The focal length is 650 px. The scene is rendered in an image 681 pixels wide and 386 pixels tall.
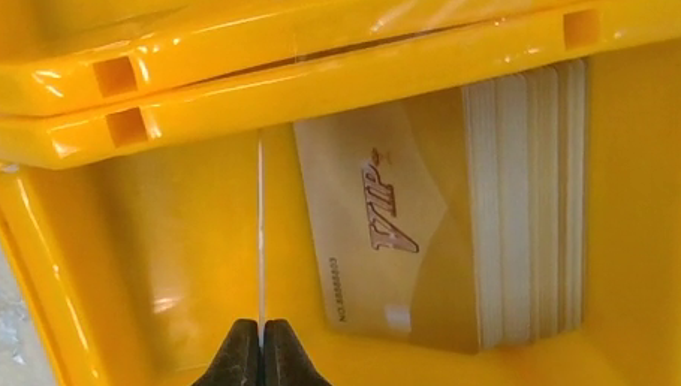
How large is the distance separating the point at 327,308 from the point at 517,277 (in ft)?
0.208

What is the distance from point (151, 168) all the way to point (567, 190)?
125mm

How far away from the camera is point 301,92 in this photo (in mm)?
125

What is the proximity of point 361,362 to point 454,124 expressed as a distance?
84mm

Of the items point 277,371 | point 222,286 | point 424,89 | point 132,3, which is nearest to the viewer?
point 277,371

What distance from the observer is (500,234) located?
19.7 cm

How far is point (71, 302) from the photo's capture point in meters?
0.171

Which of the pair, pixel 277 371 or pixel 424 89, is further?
pixel 424 89

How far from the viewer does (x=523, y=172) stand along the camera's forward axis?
0.629 feet

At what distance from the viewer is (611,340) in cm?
19.5

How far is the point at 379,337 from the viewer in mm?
223

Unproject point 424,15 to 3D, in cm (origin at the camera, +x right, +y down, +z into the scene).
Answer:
(1.5, -3.2, 12.6)

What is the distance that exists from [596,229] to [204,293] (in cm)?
12.5

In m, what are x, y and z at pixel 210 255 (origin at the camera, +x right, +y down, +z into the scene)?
(-0.044, 0.021, 0.217)

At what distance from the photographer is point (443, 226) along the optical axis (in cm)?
20.0

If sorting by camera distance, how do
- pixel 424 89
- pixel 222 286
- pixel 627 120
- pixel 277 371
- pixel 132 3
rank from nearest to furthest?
pixel 277 371, pixel 424 89, pixel 627 120, pixel 132 3, pixel 222 286

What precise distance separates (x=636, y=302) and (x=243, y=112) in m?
0.119

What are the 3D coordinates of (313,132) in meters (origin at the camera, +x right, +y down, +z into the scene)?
(-0.009, -0.018, 0.203)

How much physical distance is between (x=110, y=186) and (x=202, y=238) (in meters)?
0.035

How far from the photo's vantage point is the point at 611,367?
196mm

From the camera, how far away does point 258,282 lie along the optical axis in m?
0.221

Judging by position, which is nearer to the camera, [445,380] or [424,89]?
[424,89]

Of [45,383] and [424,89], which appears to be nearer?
[424,89]
